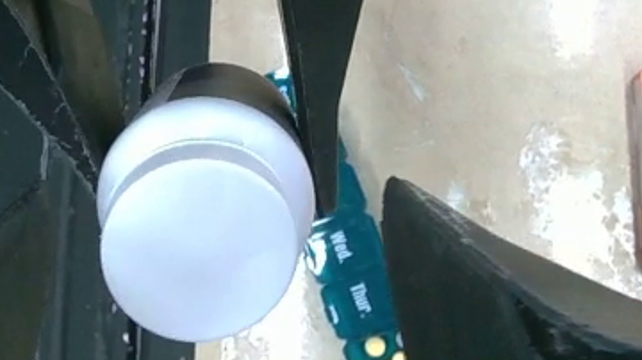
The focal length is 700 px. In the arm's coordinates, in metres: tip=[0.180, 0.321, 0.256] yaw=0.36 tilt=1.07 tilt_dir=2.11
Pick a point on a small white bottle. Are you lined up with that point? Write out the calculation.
Small white bottle: at (204, 198)
Spot straight below the gripper: (217, 194)
Gap right in the picture ≈ 0.003 m
Gap up in the picture ≈ -0.001 m
Picture right, in the arm's axes = (cos(yaw), sin(yaw)) = (cos(0.36), sin(0.36)) = (0.936, 0.352)
Picture up, in the arm's axes = (-sin(yaw), cos(yaw)) = (-0.352, 0.936)
Move = gap right × picture right + gap up × picture up = 0.003 × (0.936, 0.352) + (-0.001) × (-0.352, 0.936) = (0.003, 0.000) m
Target = tip + move = (0.180, 0.321) + (0.003, 0.000) = (0.183, 0.321) m
Distance to move = √(0.003² + 0.000²) = 0.003 m
Lined up (within 0.02 m)? 0.003 < 0.02, so yes
